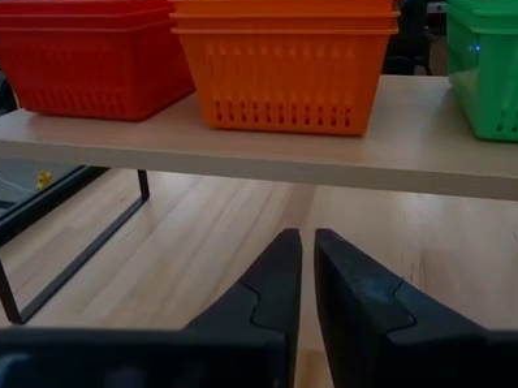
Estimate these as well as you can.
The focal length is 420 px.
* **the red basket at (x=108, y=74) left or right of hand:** Left
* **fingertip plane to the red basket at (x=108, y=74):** 15.4 cm
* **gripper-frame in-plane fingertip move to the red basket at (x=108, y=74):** Left 10.7 cm; up 2.9 cm
